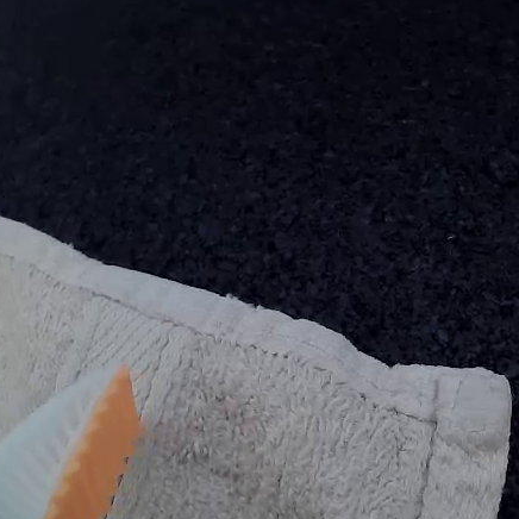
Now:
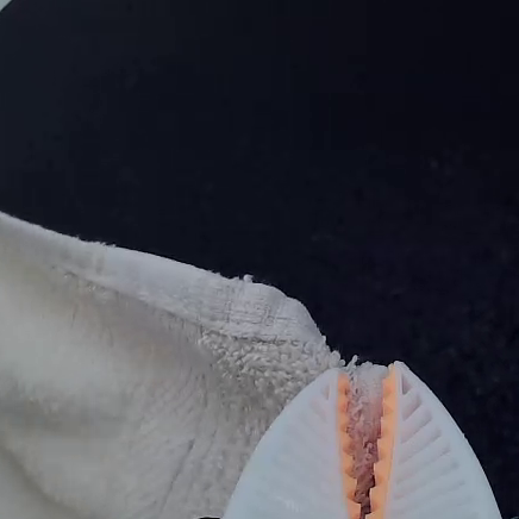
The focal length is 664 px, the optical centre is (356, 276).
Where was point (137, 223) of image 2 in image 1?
out of view
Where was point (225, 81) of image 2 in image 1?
out of view
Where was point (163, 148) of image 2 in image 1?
out of view
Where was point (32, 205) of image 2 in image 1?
out of view
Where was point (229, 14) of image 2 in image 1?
out of view
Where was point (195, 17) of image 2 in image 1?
out of view
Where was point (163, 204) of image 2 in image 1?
out of view
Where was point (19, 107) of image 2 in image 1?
out of view
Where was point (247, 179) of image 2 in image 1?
out of view
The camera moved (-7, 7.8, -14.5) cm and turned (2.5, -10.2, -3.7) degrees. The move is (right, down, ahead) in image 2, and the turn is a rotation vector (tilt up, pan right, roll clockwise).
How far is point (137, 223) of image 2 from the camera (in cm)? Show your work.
Match in image 1: out of view, so can't triangulate
Estimated depth: about 31.6 cm
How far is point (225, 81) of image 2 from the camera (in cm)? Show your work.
Match in image 1: out of view, so can't triangulate
Estimated depth: about 36.1 cm
